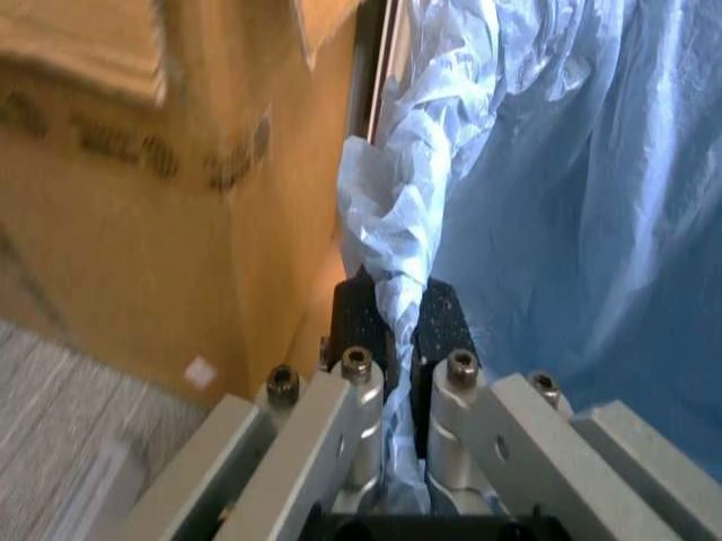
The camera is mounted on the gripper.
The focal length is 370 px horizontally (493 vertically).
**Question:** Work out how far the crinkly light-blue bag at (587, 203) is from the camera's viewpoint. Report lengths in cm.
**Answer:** 18.8cm.

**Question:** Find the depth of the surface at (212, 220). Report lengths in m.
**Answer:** 0.369m.

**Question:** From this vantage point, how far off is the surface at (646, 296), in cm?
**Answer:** 19.5cm.

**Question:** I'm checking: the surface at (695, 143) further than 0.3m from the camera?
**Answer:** No.

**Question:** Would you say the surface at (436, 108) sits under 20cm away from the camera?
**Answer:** Yes.

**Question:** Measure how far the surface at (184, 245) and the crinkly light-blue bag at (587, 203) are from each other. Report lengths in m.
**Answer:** 0.379m.

